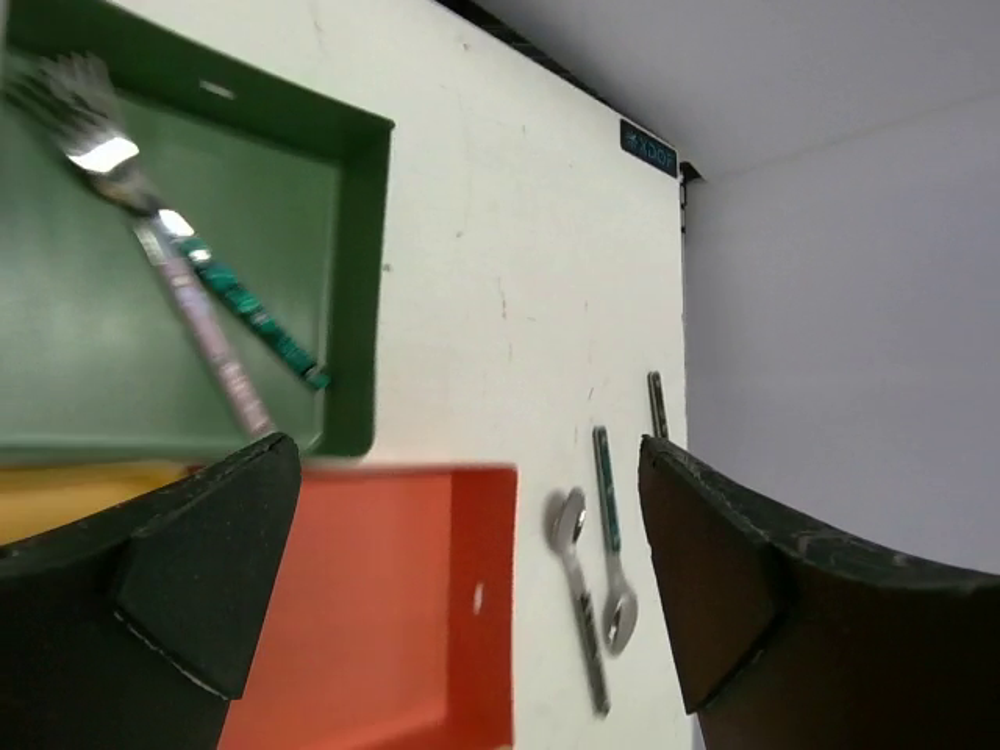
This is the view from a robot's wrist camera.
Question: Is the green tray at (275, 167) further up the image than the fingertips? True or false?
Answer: true

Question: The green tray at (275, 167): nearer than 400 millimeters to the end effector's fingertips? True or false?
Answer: true

